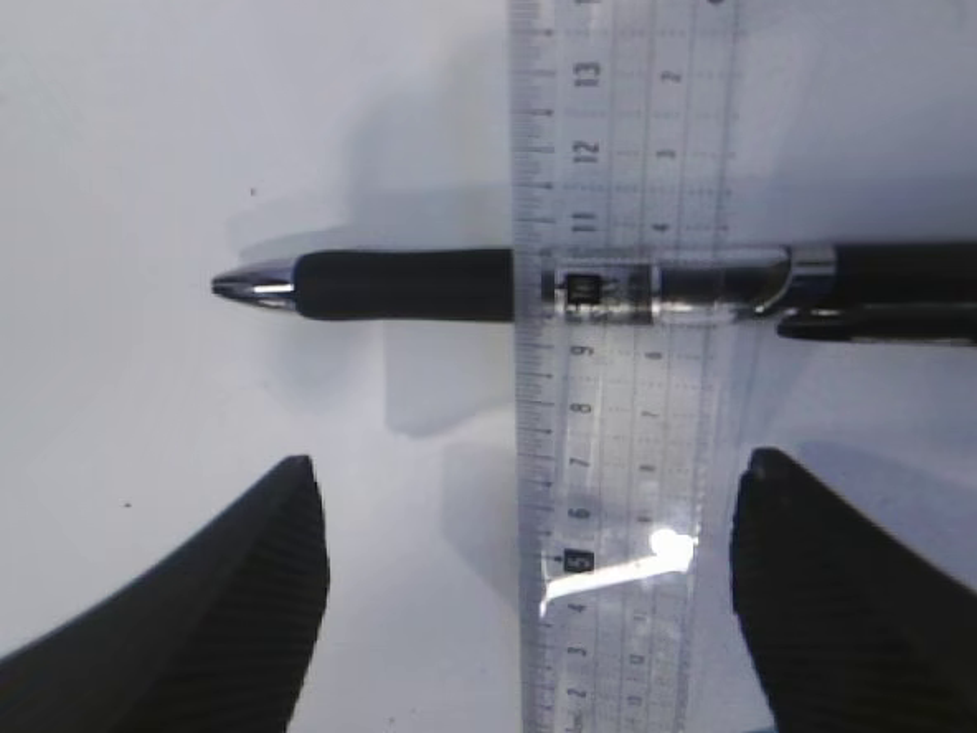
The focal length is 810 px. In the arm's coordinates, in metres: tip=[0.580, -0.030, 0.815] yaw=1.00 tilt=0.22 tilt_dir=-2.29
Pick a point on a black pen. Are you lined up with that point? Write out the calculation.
Black pen: at (951, 294)
Going straight down, the gripper lands at: (536, 439)
Offset right in the picture ≈ 0.057 m
Offset up in the picture ≈ 0.030 m
Picture right, in the arm's axes = (cos(yaw), sin(yaw)) = (cos(1.00), sin(1.00)) = (0.540, 0.841)
Picture up, in the arm's axes = (-sin(yaw), cos(yaw)) = (-0.841, 0.540)
Move = offset right × picture right + offset up × picture up = 0.057 × (0.540, 0.841) + 0.030 × (-0.841, 0.540) = (0.006, 0.064) m
Target = tip + move = (0.580, -0.030) + (0.006, 0.064) = (0.586, 0.034) m
Length of the move = √(0.006² + 0.064²) = 0.064 m
Lined up (within 0.02 m)? 0.064 ≥ 0.02, so no
